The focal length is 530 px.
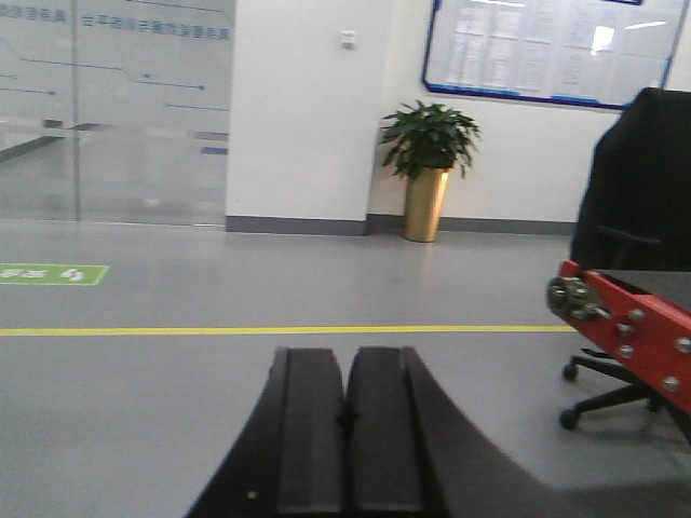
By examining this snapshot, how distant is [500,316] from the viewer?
8.330 ft

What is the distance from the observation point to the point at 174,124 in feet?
10.91

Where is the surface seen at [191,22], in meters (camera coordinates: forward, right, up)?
(3.194, -0.928, 1.327)

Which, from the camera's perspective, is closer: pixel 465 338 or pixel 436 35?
pixel 465 338

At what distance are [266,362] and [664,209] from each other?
1.39 meters

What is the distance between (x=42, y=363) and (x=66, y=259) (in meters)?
1.07

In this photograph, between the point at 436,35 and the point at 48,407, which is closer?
the point at 48,407

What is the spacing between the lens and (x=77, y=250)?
289.0cm

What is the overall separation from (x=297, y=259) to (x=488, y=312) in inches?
43.81

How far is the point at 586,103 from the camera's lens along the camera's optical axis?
3999 millimetres

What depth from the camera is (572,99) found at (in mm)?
3975

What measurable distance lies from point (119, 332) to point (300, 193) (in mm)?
1735

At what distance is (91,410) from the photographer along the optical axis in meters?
1.60

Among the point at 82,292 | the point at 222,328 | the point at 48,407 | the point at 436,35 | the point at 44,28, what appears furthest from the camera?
the point at 436,35

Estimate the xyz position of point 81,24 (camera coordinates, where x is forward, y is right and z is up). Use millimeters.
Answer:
(3084, -1532, 1269)

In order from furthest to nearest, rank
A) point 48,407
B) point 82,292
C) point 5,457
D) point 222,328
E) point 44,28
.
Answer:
point 44,28 → point 82,292 → point 222,328 → point 48,407 → point 5,457

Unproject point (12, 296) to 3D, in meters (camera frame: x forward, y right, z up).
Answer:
(2.279, -1.426, -0.225)

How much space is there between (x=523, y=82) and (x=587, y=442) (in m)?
2.88

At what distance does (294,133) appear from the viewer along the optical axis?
344.7cm

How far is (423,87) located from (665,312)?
3198mm

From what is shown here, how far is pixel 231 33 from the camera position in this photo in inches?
128.00

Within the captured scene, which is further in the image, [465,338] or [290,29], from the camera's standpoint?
[290,29]

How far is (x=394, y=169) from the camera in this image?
3.72m
